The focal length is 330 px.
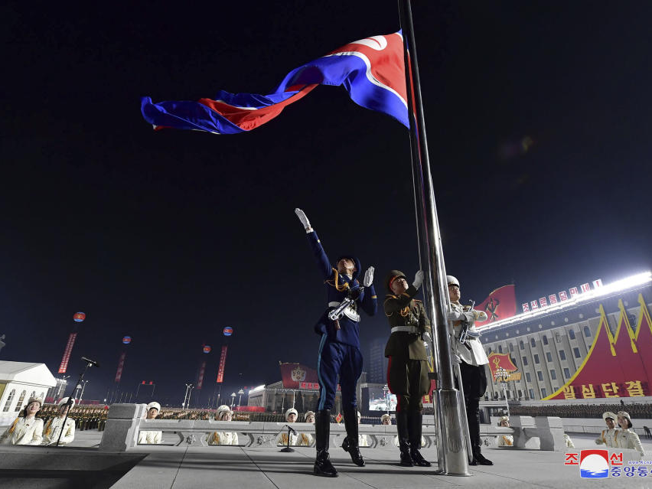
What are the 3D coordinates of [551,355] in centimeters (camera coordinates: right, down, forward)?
(3145, 1551, 4780)

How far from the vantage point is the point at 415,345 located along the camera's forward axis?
454 centimetres

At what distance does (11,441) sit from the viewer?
22.1 ft

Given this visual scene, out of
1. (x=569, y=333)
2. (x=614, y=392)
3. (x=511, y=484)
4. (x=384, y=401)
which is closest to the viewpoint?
(x=511, y=484)

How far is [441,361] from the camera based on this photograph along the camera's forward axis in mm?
3473

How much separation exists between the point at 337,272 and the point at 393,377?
1.63 meters

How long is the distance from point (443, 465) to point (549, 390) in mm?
55569

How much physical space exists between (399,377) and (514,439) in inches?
252

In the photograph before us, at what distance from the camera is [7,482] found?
14.4 ft

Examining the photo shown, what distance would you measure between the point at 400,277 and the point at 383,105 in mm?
4077

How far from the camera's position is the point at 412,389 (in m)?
4.44

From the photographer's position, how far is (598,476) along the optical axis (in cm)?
287

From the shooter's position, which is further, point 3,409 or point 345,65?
point 3,409

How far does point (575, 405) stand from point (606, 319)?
11.1 metres

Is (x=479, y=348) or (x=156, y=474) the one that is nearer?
(x=156, y=474)

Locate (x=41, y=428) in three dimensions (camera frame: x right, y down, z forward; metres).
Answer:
(-6.39, 4.13, 7.14)

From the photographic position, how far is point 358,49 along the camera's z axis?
280 inches

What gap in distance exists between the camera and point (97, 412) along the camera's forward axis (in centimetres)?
2340

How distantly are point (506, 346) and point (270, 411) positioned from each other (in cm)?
4570

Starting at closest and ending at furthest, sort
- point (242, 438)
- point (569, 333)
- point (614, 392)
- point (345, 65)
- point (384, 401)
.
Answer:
point (345, 65), point (242, 438), point (614, 392), point (569, 333), point (384, 401)

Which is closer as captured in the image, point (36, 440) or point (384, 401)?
point (36, 440)

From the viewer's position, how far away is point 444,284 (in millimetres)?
3841

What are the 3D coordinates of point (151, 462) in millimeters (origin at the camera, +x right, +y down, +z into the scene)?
(-2012, 2502, 3710)
